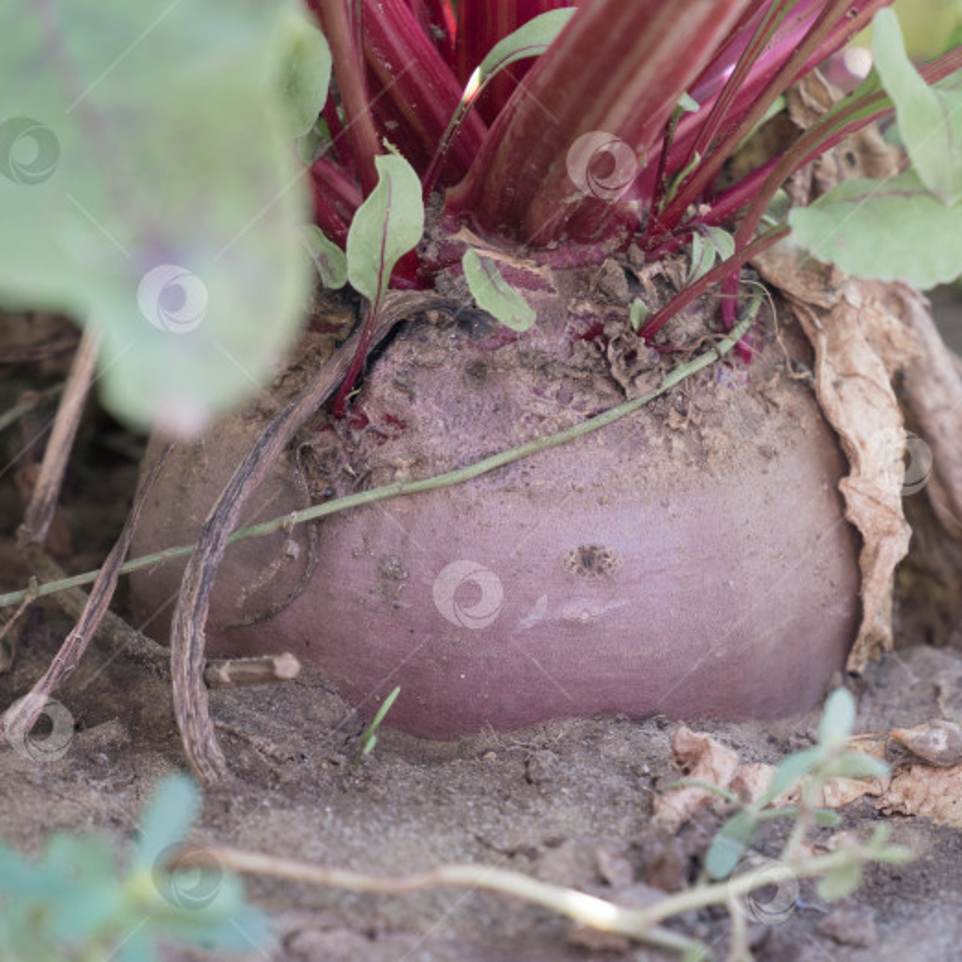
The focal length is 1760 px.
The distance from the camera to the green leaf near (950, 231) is 23.2 cm.
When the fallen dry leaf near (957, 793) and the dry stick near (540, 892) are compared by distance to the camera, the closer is the dry stick.
